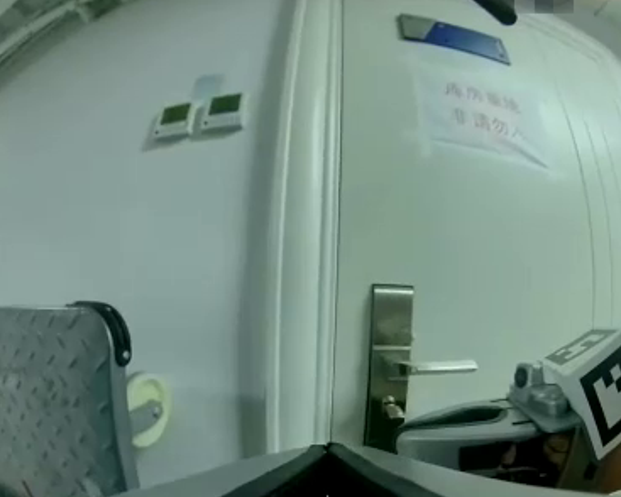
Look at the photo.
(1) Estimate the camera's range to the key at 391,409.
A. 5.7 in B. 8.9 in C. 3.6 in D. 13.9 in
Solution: D
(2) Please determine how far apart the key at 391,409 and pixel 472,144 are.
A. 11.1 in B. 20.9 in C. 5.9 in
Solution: B
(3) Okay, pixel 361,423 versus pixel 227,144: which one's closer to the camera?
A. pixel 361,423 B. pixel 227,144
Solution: A
